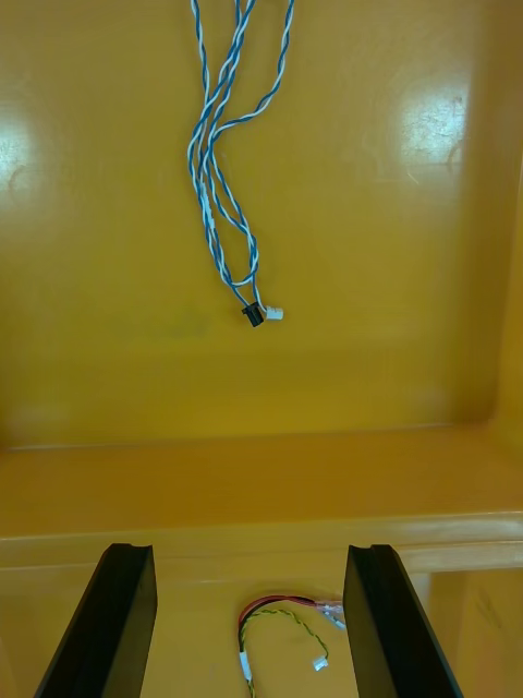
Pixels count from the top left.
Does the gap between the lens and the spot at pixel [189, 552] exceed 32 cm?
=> No
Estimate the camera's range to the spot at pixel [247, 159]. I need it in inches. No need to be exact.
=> Around 8 in.
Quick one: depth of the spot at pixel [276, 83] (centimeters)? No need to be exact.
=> Around 18 cm.
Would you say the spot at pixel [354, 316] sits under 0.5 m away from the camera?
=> Yes
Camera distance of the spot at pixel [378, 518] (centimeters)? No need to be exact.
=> 18 cm or so.
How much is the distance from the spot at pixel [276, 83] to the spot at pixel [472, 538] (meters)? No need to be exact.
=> About 0.21 m.
